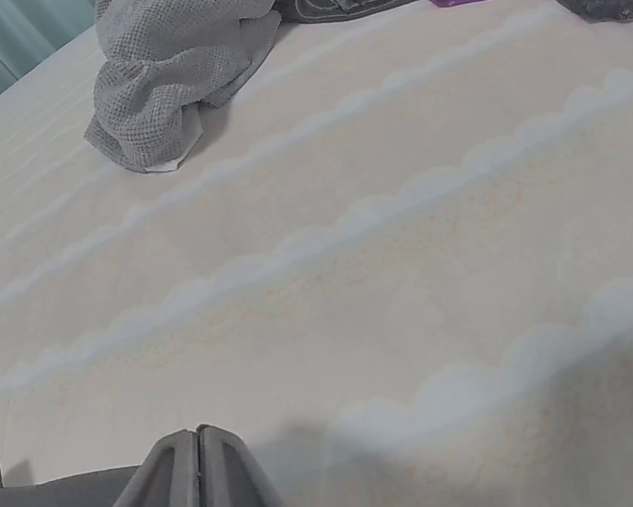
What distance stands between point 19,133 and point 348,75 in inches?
20.82

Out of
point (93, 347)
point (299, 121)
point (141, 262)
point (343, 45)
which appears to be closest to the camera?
point (93, 347)

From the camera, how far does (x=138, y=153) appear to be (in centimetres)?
21.1

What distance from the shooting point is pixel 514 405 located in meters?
0.105

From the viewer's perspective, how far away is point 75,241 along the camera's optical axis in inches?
8.43

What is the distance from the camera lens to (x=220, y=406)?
0.416 feet

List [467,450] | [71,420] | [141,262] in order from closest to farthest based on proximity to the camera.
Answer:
[467,450] → [71,420] → [141,262]

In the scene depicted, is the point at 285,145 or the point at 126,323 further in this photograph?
the point at 285,145

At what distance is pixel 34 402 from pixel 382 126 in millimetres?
219

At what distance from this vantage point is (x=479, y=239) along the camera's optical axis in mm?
138

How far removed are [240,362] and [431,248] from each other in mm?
79

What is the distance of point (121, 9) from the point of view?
0.703ft

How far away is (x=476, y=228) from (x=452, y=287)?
0.025 meters

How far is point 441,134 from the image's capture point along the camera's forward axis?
0.564 ft

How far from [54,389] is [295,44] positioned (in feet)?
0.922

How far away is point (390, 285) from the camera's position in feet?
0.452

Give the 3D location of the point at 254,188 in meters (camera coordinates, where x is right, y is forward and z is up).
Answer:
(-0.030, 0.189, 0.032)

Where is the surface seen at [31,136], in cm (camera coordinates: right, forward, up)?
(-37.5, 40.7, 16.2)

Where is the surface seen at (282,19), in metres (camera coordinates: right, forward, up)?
(-0.019, 0.300, 0.199)

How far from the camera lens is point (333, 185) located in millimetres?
174

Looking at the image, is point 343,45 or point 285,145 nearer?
point 285,145

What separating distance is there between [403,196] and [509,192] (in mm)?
41

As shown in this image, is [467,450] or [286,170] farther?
[286,170]
